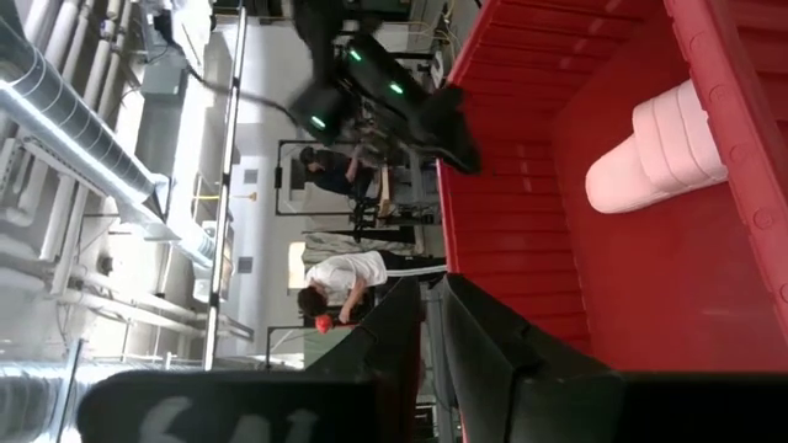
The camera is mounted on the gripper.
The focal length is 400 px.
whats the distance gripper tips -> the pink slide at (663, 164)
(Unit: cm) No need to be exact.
Around 39 centimetres to the pink slide at (663, 164).

